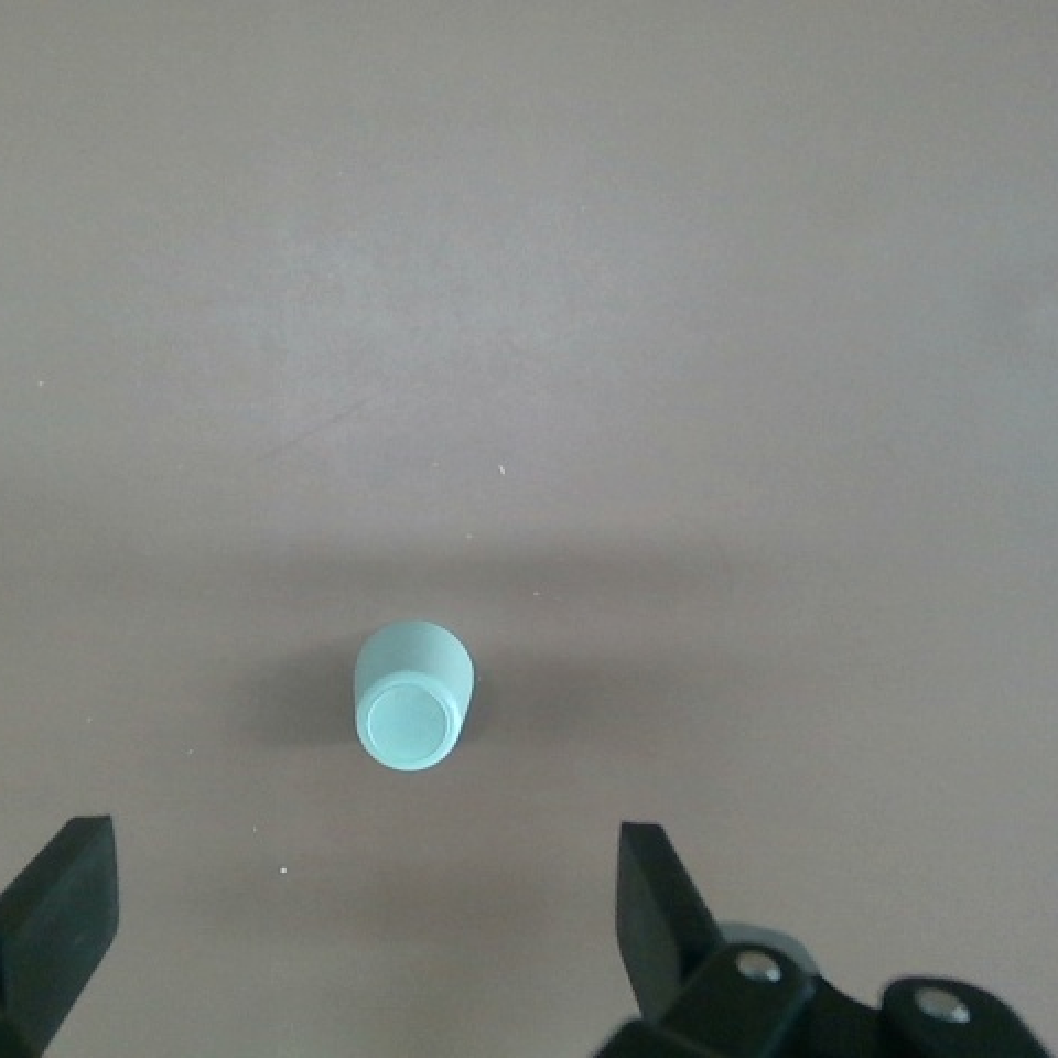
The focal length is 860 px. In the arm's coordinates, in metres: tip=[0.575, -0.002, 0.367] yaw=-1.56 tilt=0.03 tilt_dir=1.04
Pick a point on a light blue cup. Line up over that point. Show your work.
Light blue cup: at (415, 673)
Going straight down, the gripper lands at: (425, 568)
Offset right in the image ≈ -0.003 m
Offset up in the image ≈ -0.044 m
Image right, in the arm's axes = (cos(yaw), sin(yaw)) = (cos(-1.56), sin(-1.56)) = (0.011, -1.000)
Image up, in the arm's axes = (-sin(yaw), cos(yaw)) = (1.000, 0.011)
Move = offset right * image right + offset up * image up = -0.003 * (0.011, -1.000) + (-0.044) * (1.000, 0.011) = (-0.044, 0.003) m
Goal = tip + move = (0.575, -0.002) + (-0.044, 0.003) = (0.531, 0.001) m
Length of the move = sqrt((-0.044)^2 + 0.003^2) = 0.044 m
Lined up before moving (within 0.02 m)? 0.044 >= 0.02, so no
